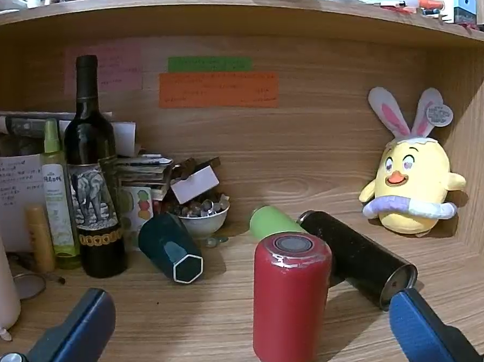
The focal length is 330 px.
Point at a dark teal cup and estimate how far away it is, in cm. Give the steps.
Position in the image: (167, 244)
Endpoints: (152, 262), (191, 237)
Span in the image = √((191 − 152)² + (262 − 237)²) = 46 px
True span ≈ 6.2 cm
Distance = focal length × true span / span in the image = 330 × 6.2 / 46 = 44.5 cm
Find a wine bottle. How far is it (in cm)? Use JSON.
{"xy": [89, 139], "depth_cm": 37.0}
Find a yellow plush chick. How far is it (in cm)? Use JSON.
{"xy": [413, 181], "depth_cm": 51.4}
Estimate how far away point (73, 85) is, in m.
0.51
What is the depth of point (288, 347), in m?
0.25
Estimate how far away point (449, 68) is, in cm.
51.8
